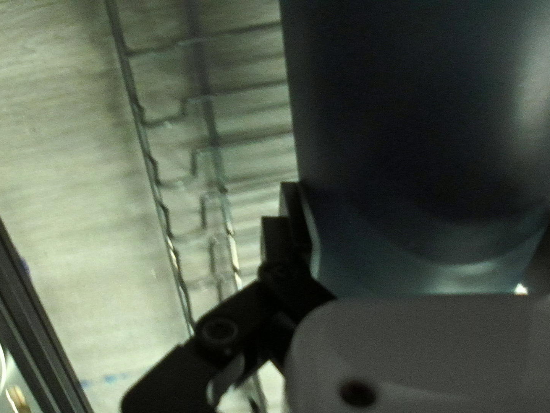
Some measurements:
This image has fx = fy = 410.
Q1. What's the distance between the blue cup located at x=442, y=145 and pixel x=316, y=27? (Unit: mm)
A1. 40 millimetres

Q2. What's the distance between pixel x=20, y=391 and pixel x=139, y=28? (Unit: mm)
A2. 221 millimetres

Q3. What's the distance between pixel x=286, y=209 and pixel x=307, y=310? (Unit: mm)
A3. 42 millimetres

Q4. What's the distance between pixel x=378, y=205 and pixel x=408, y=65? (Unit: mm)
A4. 37 millimetres

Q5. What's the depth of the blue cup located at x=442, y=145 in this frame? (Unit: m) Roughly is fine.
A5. 0.10 metres

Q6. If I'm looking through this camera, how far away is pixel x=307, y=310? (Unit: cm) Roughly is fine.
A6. 10 centimetres

